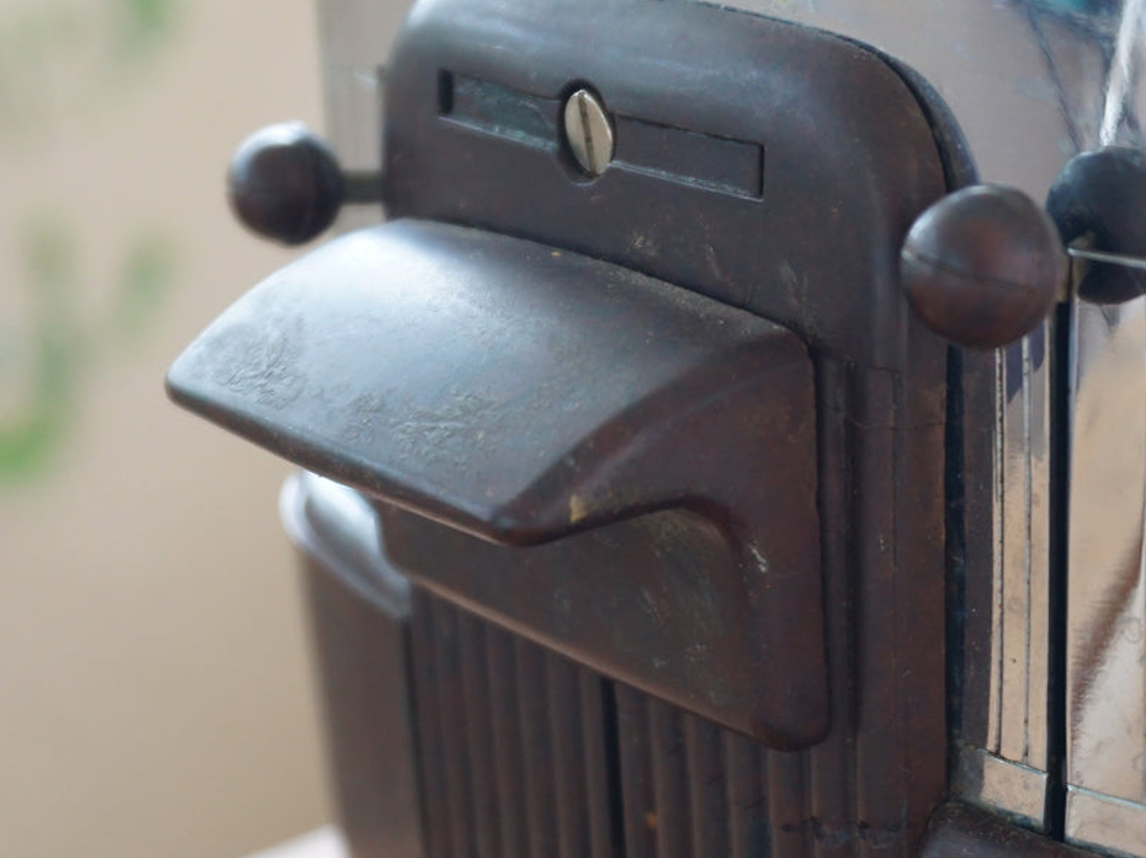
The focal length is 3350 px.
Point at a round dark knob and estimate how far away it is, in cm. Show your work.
Pixel: (982, 267)
Endpoints: (920, 320), (1043, 215)
Apparent span = sqrt((1043 - 920)**2 + (320 - 215)**2) = 162 px
Real span ~ 1.7 cm
Depth = focal length * real span / apparent span = 3350 * 1.7 / 162 = 35.2 cm
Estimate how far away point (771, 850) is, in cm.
40.7
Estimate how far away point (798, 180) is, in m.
0.38
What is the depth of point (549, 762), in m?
0.44
